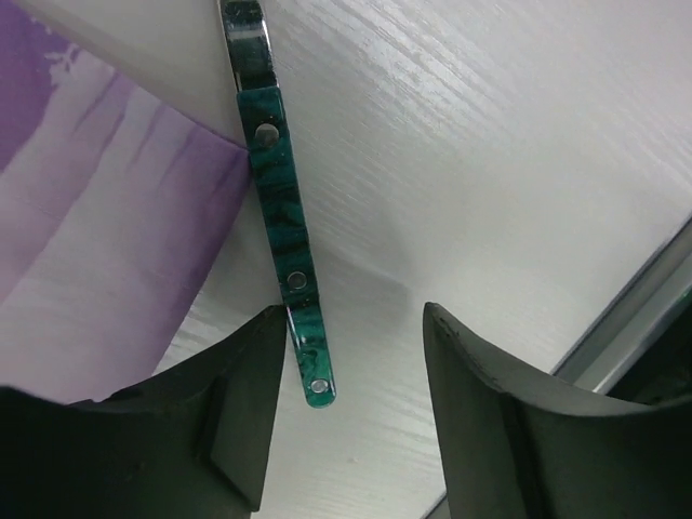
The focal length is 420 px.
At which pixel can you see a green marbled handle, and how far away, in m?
[287, 238], 0.13 metres
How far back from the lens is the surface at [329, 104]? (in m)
0.12 metres
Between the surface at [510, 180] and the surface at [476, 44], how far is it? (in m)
0.05 metres
